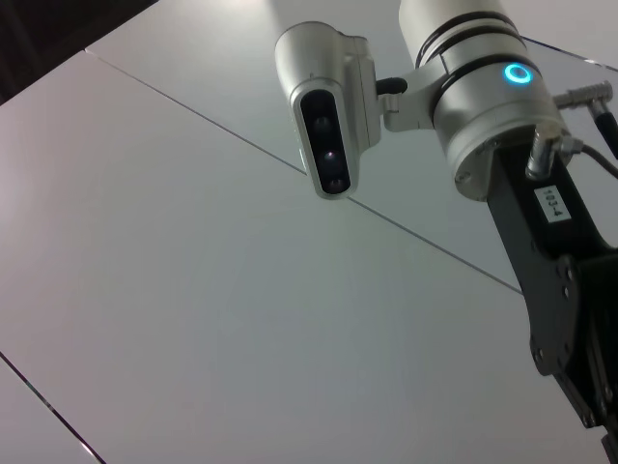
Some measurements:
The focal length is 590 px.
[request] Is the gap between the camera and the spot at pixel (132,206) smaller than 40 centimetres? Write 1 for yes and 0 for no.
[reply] 0
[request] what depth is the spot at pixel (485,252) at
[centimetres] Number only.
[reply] 63.8
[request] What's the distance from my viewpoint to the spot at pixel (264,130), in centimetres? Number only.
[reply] 81.6
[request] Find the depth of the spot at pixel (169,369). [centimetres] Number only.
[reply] 59.3
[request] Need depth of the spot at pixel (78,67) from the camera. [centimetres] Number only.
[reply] 97.0
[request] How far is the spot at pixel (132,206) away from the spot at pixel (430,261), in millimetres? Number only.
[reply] 376
